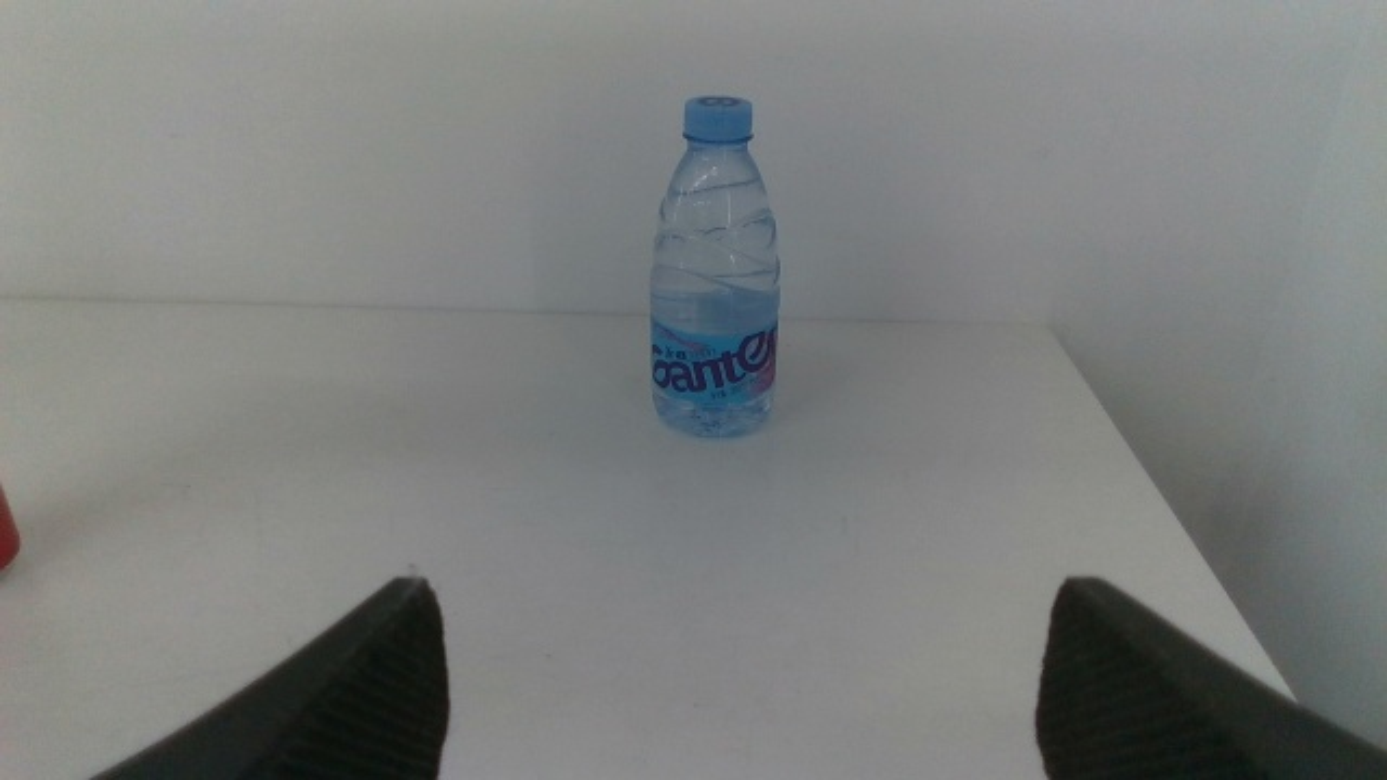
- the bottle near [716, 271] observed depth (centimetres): 47.6
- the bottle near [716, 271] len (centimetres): 16.9
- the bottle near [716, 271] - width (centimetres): 6.3
